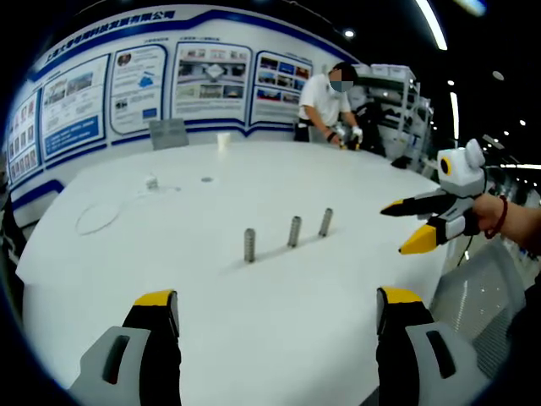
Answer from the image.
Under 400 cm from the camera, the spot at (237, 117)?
Yes.
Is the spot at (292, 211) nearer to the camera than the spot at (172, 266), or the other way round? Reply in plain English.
That would be the spot at (172, 266).
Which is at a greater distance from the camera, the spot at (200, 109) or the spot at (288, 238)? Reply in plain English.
the spot at (200, 109)
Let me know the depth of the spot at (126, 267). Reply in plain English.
I'd estimate 20.2 cm.
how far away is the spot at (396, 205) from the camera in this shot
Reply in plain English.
Approximately 25.7 cm.
